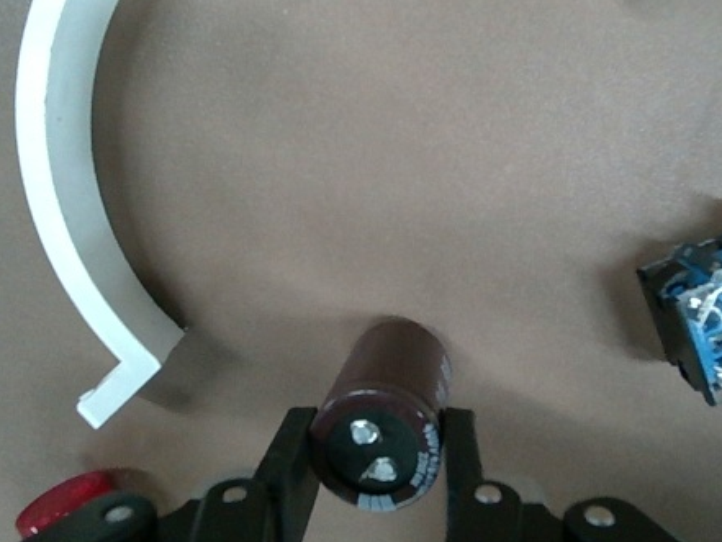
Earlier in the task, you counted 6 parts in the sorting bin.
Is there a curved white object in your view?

Yes, there is a curved white object on the left.

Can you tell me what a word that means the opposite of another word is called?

It is called an antonym.

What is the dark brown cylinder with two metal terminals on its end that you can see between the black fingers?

It is an electrolytic capacitor.

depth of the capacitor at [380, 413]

About 0.136 m

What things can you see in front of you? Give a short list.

A capacitor, a curved white piece, a red object, a blue-and-black object and black gripper fingers.

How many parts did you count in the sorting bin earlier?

6 parts.

